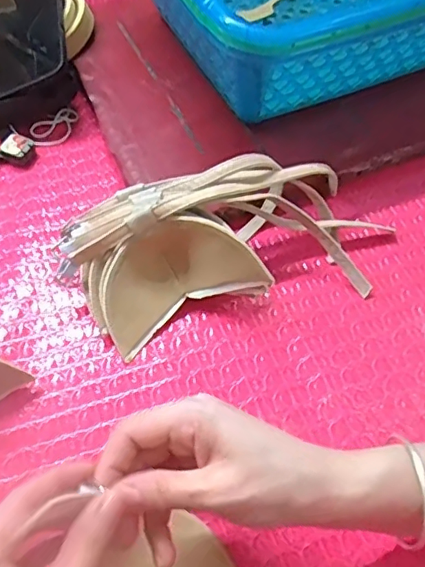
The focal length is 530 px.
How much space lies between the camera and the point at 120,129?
49.5 cm

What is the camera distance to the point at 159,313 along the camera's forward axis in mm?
397

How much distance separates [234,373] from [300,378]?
4.8 centimetres

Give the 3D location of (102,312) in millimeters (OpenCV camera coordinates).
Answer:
(-80, 23, 381)

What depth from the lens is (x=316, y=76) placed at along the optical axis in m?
0.471

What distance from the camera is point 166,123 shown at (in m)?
0.498

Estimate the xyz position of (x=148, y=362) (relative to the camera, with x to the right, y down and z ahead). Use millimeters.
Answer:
(-47, 59, 381)

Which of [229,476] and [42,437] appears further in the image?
[42,437]

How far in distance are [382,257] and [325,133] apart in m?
0.130

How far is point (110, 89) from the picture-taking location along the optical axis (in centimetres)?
52.6

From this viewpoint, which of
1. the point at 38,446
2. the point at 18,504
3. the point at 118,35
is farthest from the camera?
the point at 118,35

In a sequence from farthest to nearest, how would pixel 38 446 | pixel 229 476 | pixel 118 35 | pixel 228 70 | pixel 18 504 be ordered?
pixel 118 35, pixel 228 70, pixel 38 446, pixel 229 476, pixel 18 504

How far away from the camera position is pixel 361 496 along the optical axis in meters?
0.239

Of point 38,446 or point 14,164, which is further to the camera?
point 14,164

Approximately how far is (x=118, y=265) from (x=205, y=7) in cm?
20.4

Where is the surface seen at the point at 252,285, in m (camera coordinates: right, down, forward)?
(0.028, 0.003, 0.381)

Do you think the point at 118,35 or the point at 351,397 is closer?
the point at 351,397

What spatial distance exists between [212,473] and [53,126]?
40.0 cm

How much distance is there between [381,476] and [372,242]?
252mm

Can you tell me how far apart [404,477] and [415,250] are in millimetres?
250

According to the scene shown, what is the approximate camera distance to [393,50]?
1.609 feet

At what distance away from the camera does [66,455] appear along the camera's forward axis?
0.339 meters

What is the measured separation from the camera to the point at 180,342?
39.2 cm
